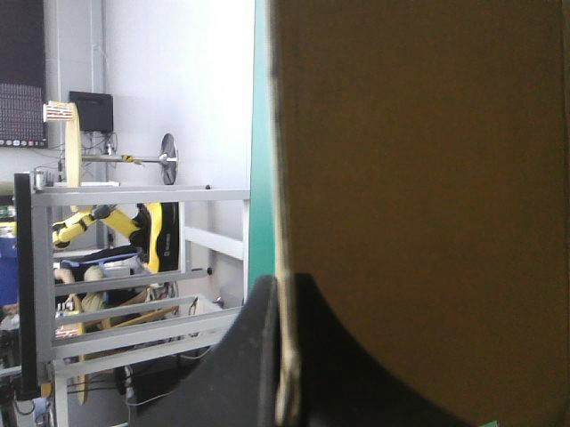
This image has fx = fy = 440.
- the spot at pixel [84, 258] distance from viewpoint: 12.3 ft
- the spot at pixel [84, 258] to the spot at pixel [198, 386] straight line: 13.4 ft
- farther object (the spot at pixel [198, 386] | the spot at pixel [16, 106]): the spot at pixel [16, 106]
- the spot at pixel [44, 402] depth estimate: 5.6 ft
- camera-nearest of the spot at pixel [245, 43] and the spot at pixel [75, 80]: the spot at pixel [245, 43]
